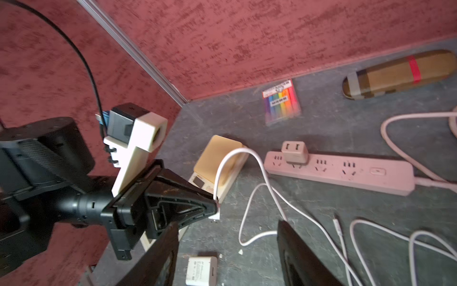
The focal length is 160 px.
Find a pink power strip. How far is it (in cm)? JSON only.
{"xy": [380, 175], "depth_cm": 25.0}
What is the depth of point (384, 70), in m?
0.32
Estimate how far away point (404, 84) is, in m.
0.30
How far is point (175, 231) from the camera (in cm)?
8.9
